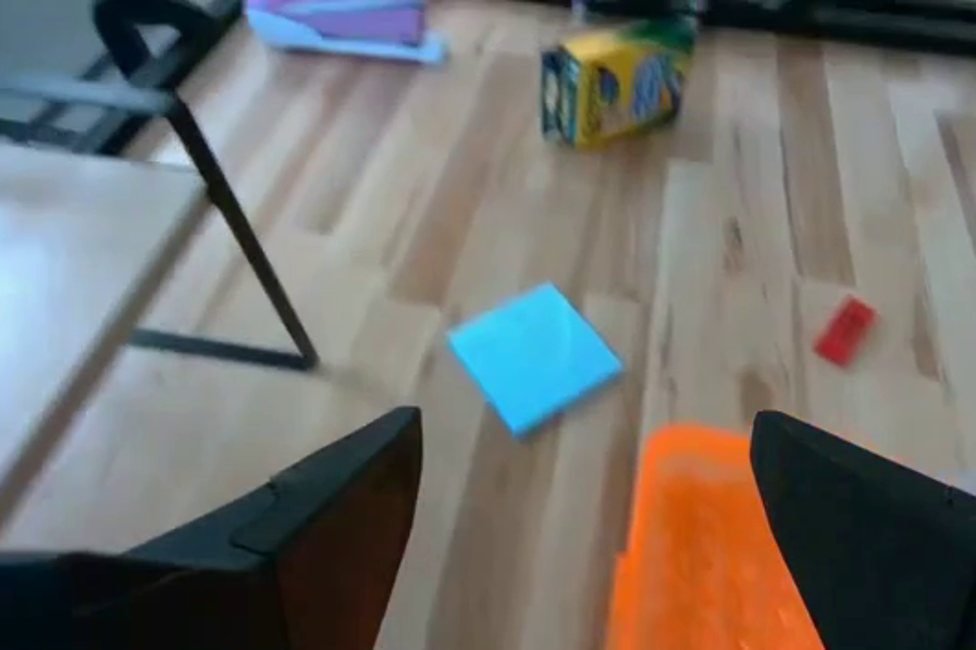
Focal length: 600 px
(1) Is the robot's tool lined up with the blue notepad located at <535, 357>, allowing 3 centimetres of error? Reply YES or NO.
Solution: NO
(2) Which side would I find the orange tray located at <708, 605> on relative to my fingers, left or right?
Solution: Right
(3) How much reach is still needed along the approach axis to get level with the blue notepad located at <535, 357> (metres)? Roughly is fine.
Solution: 0.23 metres
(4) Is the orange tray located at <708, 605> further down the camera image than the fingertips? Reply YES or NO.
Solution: YES
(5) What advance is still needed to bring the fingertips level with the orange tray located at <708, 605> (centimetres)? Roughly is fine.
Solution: 12 centimetres
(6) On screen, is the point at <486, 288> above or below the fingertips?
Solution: Above
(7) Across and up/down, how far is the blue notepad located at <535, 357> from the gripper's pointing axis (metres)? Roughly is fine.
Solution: 0.02 metres to the left / 0.08 metres down
